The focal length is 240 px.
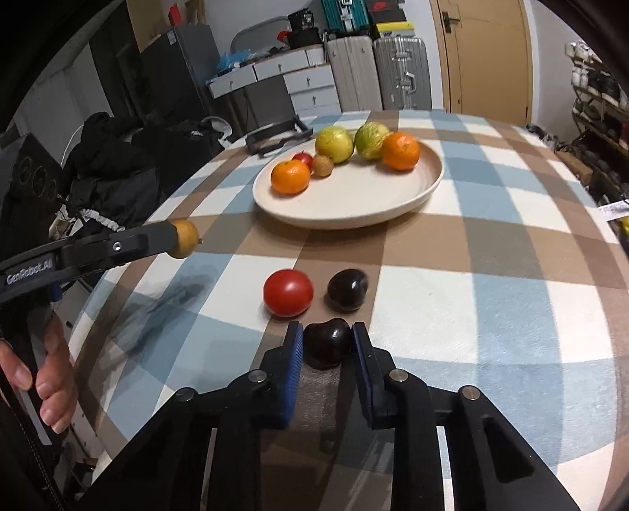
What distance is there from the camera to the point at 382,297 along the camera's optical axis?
150mm

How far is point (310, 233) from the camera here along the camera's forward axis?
0.674 ft

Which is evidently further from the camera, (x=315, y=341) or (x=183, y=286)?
(x=183, y=286)

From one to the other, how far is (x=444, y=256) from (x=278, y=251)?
0.432 ft

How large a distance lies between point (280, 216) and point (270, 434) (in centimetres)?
15.5

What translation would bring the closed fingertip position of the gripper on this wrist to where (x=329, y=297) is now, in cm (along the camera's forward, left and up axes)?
(3.0, -0.1, 2.0)

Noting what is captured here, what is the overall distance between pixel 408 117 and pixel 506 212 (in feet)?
1.108

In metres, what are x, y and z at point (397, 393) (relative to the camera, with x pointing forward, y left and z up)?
(0.070, -0.023, -0.040)

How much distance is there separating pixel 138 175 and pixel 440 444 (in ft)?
2.664

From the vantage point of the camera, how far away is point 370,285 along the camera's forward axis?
15.8cm

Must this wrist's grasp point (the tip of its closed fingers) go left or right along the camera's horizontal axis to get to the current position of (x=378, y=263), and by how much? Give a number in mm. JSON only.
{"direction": "right", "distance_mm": 36}

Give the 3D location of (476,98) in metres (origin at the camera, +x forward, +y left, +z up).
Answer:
(1.427, -1.360, 1.571)

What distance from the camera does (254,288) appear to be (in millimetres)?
178

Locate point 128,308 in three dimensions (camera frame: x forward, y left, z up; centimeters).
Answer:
(19.9, 22.0, -4.0)

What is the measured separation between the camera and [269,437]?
0.347 ft

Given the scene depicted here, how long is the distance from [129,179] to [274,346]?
70.6 centimetres

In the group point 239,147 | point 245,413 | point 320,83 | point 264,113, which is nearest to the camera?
point 245,413

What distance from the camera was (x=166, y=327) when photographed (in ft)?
0.560

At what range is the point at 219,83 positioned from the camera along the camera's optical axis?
1.290 m

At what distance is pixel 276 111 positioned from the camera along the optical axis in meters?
1.889

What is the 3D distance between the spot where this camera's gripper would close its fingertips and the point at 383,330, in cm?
3.3

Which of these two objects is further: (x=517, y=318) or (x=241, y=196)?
(x=241, y=196)

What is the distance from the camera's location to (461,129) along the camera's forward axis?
322 millimetres

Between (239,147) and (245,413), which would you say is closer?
(245,413)

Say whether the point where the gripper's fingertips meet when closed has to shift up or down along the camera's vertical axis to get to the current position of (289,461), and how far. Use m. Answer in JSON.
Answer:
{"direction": "down", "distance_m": 0.061}

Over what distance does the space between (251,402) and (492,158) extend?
36.5 centimetres

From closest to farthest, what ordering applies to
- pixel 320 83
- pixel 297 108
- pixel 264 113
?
pixel 320 83 → pixel 297 108 → pixel 264 113
